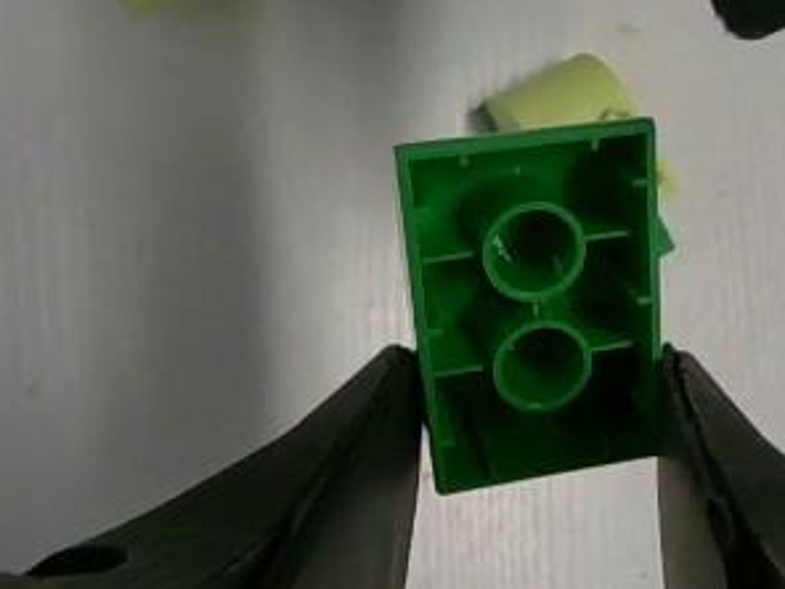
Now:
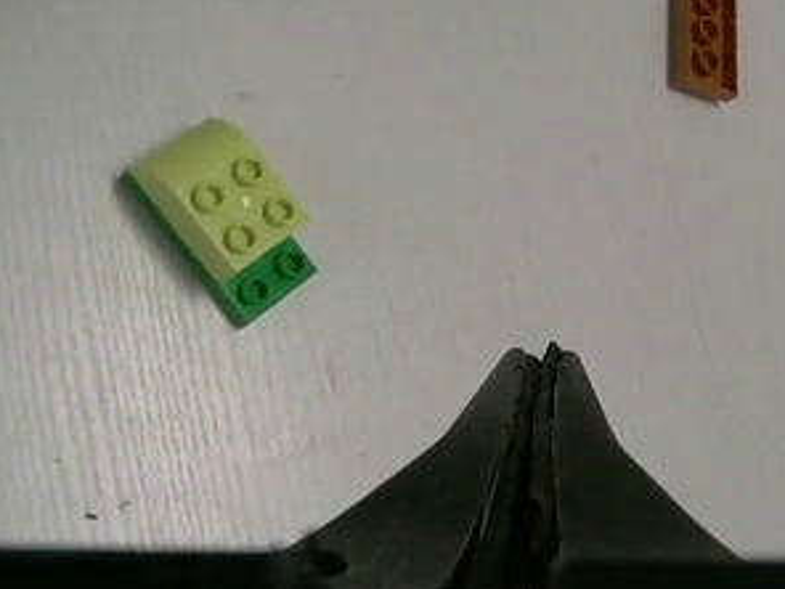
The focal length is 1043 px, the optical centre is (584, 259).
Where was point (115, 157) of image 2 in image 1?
[474, 83]
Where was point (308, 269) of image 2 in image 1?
[665, 244]
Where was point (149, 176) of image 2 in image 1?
[506, 114]
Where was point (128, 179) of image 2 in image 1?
[484, 112]
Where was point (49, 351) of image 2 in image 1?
[374, 293]
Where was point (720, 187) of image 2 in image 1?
out of view
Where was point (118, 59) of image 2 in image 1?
out of view
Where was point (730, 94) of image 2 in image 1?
out of view
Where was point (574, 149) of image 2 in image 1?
out of view
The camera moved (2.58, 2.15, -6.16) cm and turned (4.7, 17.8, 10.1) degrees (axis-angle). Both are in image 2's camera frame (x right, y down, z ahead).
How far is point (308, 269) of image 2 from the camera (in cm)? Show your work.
Same point in image 1: (665, 244)
Lens distortion: small
Without the rotation = (665, 244) rotated by (-4.7, -17.8, -10.1) degrees = (341, 345)
Disparity in y = 345 - 269 = 76 px
Pixels from centre = 345 - 259 = 86 px
Depth = (focal length * move down - pixels from centre * move ahead) / disparity = (1043 * 2.15 - 86 * (-6.16)) / 76 = (2242.45 - (-529.76)) / 76 = 2772.21 / 76 = 36.5 cm
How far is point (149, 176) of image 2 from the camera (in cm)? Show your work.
Same point in image 1: (506, 114)
Lens distortion: small
Without the rotation = (506, 114) rotated by (-4.7, -17.8, -10.1) degrees = (145, 240)
Disparity in y = 240 - 176 = 64 px
Pixels from centre = 240 - 259 = -19 px
Depth = (focal length * move down - pixels from centre * move ahead) / disparity = (1043 * 2.15 - (-19) * (-6.16)) / 64 = (2242.45 - 117.04) / 64 = 2125.41 / 64 = 33.2 cm
